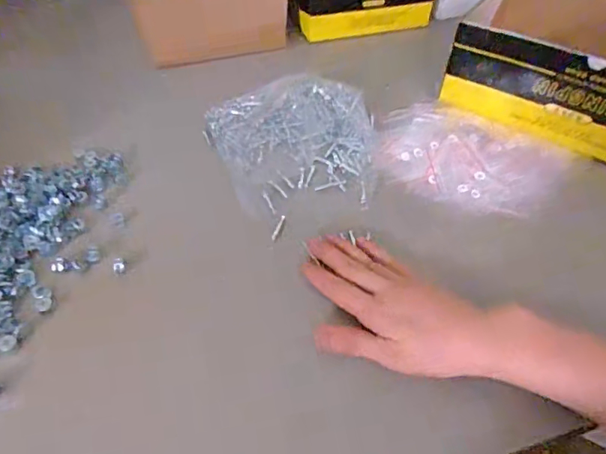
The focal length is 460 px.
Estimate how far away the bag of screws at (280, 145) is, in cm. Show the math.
Edge pixels: (205, 136), (375, 136)
Actual span ≈ 20.1 cm
Span in pixels = 375 - 205 = 170 px
Distance from the camera = focal length × actual span / span in pixels = 460 × 20.1 / 170 = 54.4 cm
